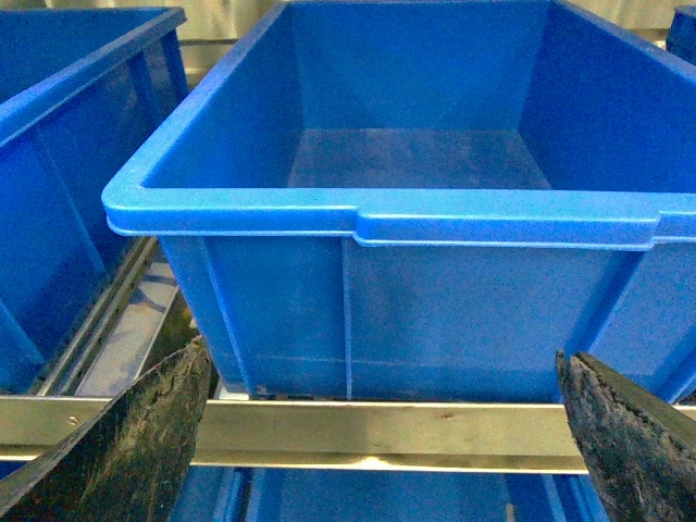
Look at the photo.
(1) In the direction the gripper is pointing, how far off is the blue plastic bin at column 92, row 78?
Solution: 308 mm
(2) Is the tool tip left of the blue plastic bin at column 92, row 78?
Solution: no
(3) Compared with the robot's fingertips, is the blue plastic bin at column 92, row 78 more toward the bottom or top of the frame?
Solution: top
